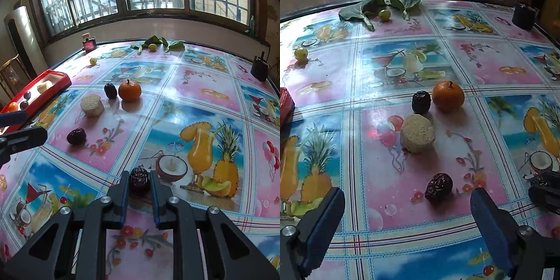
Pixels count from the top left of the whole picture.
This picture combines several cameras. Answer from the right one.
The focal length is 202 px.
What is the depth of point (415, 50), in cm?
28.3
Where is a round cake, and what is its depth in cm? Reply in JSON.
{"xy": [417, 133], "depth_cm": 16.8}
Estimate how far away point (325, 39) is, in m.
0.314
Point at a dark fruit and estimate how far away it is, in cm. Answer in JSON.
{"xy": [420, 102], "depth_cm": 19.2}
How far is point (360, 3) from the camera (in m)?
0.406
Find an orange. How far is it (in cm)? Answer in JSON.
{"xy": [448, 96], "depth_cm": 19.4}
